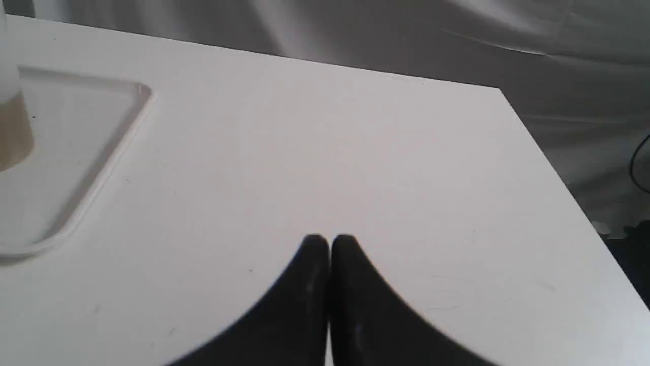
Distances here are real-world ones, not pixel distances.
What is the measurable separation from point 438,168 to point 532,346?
0.22 meters

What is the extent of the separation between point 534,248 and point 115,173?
1.248 feet

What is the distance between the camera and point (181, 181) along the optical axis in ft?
1.32

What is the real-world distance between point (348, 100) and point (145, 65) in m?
0.26

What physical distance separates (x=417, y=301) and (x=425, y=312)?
1.0cm

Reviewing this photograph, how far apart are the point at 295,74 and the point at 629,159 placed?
1.18 meters

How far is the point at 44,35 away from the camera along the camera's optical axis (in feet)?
1.88

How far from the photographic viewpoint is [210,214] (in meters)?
0.38

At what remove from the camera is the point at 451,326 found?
328 mm

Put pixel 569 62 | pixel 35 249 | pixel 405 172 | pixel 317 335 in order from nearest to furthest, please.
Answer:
pixel 317 335
pixel 35 249
pixel 405 172
pixel 569 62

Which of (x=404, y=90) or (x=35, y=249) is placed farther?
(x=404, y=90)

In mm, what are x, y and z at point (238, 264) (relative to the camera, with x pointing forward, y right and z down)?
(341, -65, 69)

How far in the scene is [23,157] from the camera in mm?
382

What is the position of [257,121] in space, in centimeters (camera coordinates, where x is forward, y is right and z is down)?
(50.8, -7.6, -5.6)

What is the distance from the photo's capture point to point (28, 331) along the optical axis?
269 mm

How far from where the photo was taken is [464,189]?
0.48 metres

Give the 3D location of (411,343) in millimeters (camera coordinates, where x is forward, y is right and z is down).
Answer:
(67, 13, 25)

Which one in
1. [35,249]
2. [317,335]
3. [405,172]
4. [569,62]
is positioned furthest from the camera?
[569,62]

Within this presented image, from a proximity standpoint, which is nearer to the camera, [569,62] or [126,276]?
[126,276]

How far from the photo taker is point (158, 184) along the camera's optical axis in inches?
15.48

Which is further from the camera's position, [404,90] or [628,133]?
[628,133]

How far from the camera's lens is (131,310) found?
0.29 metres

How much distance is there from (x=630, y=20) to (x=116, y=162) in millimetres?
1181
